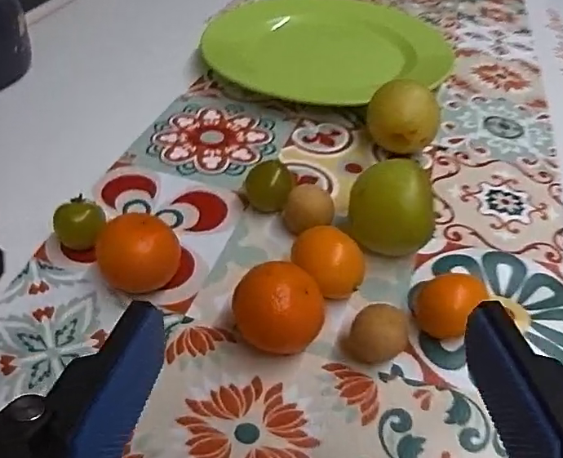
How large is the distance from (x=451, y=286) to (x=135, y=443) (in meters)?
0.15

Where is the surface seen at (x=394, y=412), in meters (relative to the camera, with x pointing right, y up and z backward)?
(0.047, -0.080, -0.203)

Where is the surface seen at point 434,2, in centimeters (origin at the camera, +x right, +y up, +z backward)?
(18.7, 27.5, -55.4)

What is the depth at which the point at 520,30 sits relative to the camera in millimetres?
506

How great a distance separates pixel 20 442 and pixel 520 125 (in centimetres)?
38.8

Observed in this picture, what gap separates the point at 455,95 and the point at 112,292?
30.5 cm

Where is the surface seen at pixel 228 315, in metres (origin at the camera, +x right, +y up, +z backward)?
(-0.025, -0.042, -0.240)

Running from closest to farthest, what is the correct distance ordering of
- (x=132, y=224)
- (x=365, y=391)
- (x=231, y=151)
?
1. (x=365, y=391)
2. (x=132, y=224)
3. (x=231, y=151)

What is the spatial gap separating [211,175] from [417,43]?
0.24 meters

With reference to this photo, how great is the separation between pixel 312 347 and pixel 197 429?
0.06 meters

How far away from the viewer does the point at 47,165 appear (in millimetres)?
319

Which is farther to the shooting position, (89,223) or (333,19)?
(333,19)

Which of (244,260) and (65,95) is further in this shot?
(65,95)

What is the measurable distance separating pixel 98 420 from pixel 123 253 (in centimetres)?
15.3

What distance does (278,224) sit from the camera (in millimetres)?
283

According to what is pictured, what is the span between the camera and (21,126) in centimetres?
35.4

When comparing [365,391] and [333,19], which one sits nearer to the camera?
[365,391]

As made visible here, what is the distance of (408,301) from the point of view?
0.801ft

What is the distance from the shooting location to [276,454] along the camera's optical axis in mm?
190

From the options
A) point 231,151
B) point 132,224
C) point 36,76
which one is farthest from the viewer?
point 36,76

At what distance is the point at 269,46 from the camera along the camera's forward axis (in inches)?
17.00

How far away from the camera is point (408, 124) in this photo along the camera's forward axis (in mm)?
300

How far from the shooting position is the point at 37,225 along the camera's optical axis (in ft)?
0.91
